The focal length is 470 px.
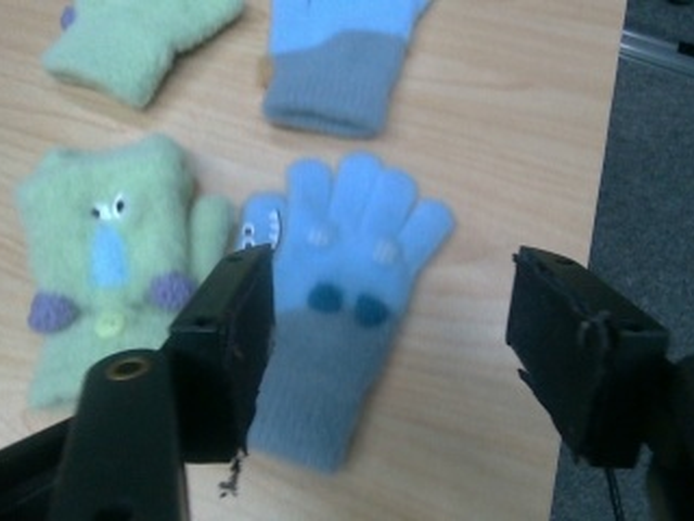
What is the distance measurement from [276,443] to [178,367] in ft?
0.347

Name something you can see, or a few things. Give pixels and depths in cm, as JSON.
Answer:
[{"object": "fuzzy blue knitted glove", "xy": [343, 294], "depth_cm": 18.9}]

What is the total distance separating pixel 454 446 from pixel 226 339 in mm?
135

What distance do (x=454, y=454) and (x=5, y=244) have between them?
21.0cm

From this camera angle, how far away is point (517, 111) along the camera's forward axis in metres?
0.239

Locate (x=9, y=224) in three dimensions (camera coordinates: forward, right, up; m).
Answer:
(0.211, -0.152, 0.016)

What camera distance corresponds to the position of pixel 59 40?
23.3 cm

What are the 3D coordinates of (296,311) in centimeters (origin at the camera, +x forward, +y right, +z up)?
(18.7, -2.0, -2.0)

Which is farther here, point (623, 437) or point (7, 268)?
point (7, 268)

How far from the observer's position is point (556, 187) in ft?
0.729

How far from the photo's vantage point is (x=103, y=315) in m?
0.177

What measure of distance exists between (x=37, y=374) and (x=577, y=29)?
0.310 meters

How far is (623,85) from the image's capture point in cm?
105.1

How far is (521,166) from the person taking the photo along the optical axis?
0.743ft

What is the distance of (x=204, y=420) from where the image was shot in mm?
74

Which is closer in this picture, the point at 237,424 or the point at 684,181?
the point at 237,424

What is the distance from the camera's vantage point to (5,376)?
186mm
